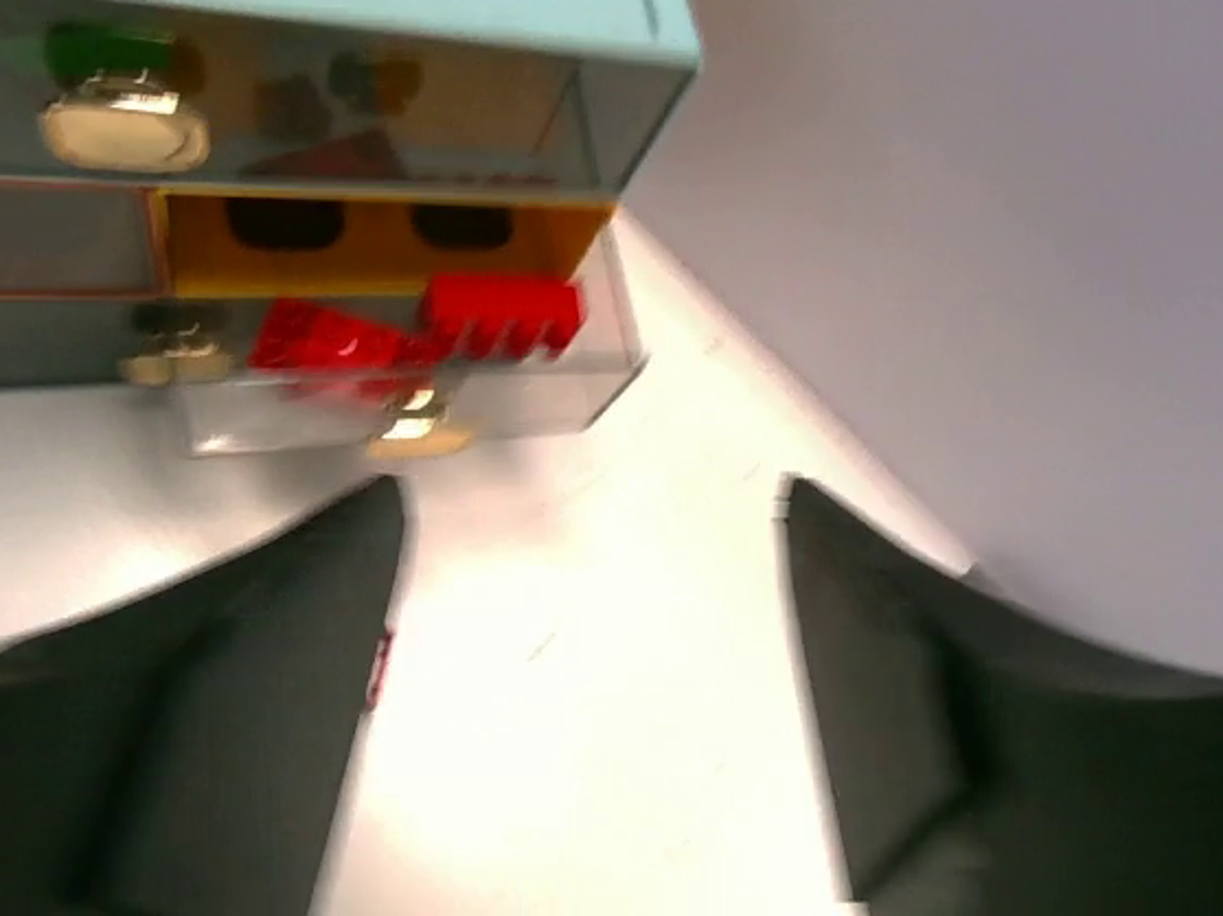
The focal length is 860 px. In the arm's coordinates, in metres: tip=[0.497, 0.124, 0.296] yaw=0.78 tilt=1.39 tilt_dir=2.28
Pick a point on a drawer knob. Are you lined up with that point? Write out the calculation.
Drawer knob: at (119, 121)
Spot straight below the gripper: (378, 710)
Offset right in the picture ≈ -0.113 m
Offset up in the picture ≈ 0.119 m
Picture right, in the arm's axes = (cos(yaw), sin(yaw)) = (cos(0.78), sin(0.78)) = (0.711, 0.703)
Picture up, in the arm's axes = (-sin(yaw), cos(yaw)) = (-0.703, 0.711)
Move = offset right × picture right + offset up × picture up = -0.113 × (0.711, 0.703) + 0.119 × (-0.703, 0.711) = (-0.164, 0.005) m
New position = tip + move = (0.497, 0.124) + (-0.164, 0.005) = (0.333, 0.129) m
Length of the move = √((-0.164)² + 0.005²) = 0.164 m
Lined up (within 0.02 m)? 0.164 ≥ 0.02, so no
